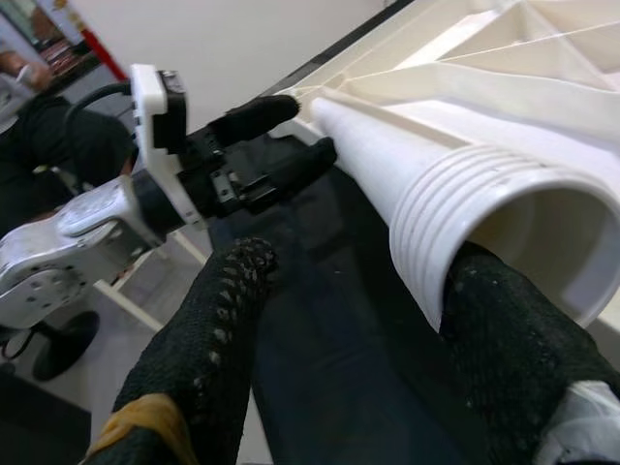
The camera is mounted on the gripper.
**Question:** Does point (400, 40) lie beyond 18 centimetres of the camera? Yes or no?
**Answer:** Yes.

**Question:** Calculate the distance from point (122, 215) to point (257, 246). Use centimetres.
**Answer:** I get 19.8 centimetres.

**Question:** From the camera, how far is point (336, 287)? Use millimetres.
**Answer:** That's 246 millimetres.

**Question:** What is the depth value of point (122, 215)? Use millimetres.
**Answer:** About 259 millimetres.

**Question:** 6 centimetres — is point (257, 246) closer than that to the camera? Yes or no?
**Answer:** No.

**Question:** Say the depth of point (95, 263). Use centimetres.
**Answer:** About 26.7 centimetres.

